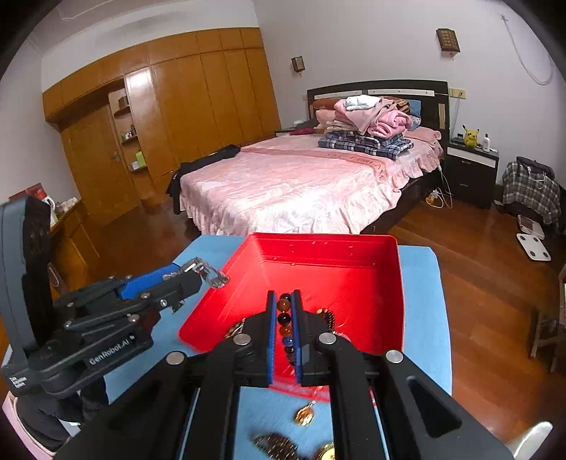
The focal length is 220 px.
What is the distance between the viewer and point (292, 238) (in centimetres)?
36.1

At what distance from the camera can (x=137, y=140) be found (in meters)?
2.339

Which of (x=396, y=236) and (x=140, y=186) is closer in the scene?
(x=396, y=236)

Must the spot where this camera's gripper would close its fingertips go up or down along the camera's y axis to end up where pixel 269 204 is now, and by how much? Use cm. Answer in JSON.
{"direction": "up", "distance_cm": 16.4}

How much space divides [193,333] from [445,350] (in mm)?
326

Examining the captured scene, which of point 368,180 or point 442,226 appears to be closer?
point 368,180

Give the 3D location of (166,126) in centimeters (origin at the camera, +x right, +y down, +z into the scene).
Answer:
(-161.4, -159.5, 240.0)

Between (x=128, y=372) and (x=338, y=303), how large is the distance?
1.181ft

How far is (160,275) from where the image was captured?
0.523 feet

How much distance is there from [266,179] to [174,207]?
1.267m

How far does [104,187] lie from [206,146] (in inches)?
69.73

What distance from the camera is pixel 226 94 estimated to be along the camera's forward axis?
8.857 feet

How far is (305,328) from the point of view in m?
0.087

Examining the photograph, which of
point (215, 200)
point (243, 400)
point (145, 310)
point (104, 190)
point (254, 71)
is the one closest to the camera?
point (145, 310)

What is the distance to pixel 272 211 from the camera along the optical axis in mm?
730

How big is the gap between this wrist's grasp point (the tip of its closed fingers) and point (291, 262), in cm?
26.5

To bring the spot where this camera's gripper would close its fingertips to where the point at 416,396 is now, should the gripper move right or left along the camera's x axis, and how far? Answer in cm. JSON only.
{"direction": "right", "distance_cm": 4.3}

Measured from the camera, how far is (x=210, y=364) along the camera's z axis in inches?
2.48

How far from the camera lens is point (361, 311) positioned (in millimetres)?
282

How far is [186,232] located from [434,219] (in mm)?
2067

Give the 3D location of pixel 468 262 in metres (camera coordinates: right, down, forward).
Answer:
(1.028, 0.114, 0.873)

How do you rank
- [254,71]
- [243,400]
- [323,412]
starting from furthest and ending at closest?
1. [254,71]
2. [243,400]
3. [323,412]

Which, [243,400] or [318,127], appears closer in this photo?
[243,400]

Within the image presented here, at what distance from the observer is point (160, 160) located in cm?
255.3

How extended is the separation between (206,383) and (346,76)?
290.9 centimetres

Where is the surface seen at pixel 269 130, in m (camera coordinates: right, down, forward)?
(-0.229, -1.902, 3.385)

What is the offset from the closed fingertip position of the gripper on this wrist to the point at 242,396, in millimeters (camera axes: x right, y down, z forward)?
(-49, 148, 80)
